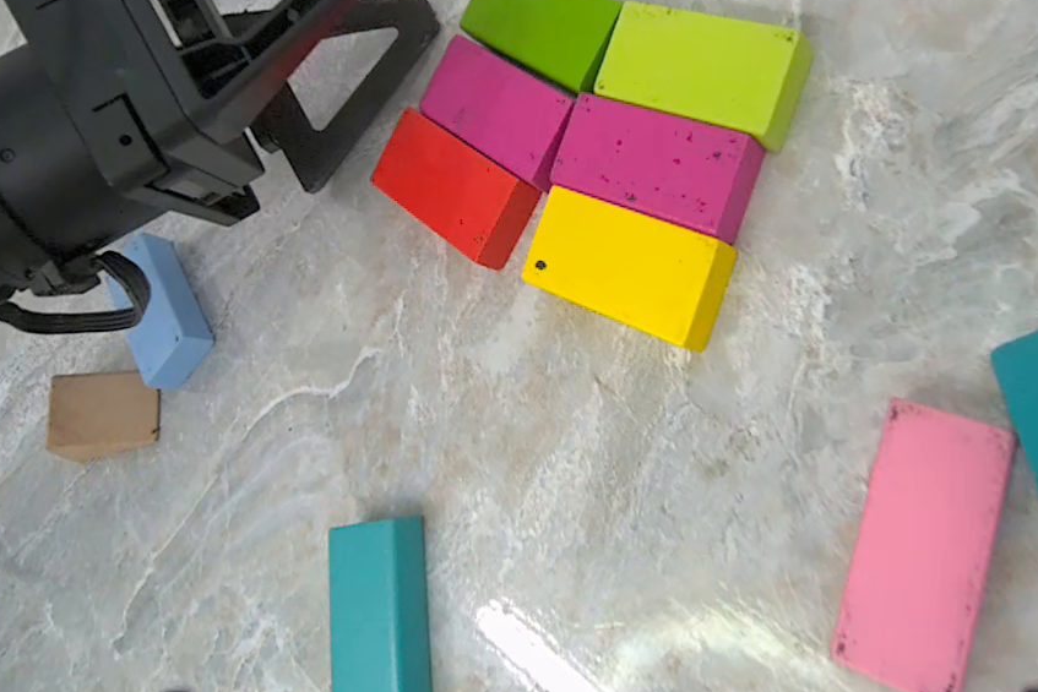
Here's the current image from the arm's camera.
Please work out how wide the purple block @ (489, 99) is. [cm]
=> 2.9 cm
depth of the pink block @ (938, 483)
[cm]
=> 19.1 cm
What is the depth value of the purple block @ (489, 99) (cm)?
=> 27.9 cm
